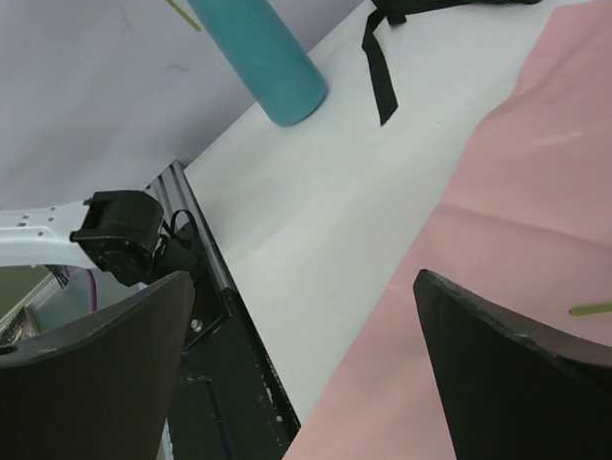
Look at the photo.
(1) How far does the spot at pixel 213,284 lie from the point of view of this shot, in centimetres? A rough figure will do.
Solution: Estimated at 47 centimetres.
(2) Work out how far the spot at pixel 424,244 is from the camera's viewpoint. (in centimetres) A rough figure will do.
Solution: Depth: 35 centimetres.
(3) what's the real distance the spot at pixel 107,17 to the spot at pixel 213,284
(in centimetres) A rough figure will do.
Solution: It's about 44 centimetres.
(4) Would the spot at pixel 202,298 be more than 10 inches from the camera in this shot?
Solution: yes
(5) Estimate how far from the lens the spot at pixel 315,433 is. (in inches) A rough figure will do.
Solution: Close to 12 inches.
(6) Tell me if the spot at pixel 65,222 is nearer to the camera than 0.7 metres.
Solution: yes
